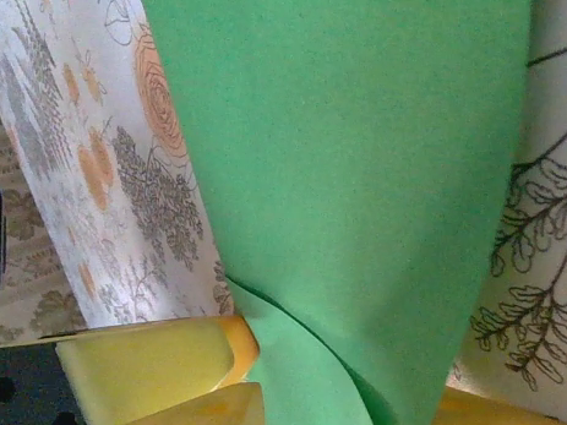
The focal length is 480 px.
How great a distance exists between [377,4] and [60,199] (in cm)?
39.9

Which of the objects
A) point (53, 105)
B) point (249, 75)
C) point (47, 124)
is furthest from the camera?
point (47, 124)

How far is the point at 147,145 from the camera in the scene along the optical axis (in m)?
0.181

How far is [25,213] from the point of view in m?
0.646

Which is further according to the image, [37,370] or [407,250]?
[37,370]

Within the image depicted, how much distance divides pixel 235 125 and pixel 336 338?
0.053 metres

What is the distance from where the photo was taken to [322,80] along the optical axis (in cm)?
8.0

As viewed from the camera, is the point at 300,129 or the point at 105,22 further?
the point at 105,22

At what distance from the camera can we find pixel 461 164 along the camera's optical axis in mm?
64

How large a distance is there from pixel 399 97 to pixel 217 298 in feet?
0.401

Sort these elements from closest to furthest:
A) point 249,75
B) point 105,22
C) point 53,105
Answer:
point 249,75 < point 105,22 < point 53,105

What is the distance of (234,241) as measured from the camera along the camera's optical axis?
13.1cm

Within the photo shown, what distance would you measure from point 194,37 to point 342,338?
74 millimetres

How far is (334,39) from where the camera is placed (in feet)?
0.244

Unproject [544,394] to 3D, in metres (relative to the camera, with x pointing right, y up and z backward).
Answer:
(0.039, -0.027, -0.068)

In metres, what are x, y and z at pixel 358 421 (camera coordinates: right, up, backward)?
(0.017, -0.049, -0.109)

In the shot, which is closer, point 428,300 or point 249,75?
point 428,300

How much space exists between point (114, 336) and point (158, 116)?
75 mm

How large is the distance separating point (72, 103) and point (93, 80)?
0.184ft

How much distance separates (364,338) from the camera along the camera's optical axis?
95 millimetres

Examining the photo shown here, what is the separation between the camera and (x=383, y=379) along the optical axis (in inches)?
3.66

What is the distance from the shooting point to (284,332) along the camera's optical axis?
128 millimetres

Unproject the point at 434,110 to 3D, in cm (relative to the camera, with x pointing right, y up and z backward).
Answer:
(2.1, 1.4, -6.4)
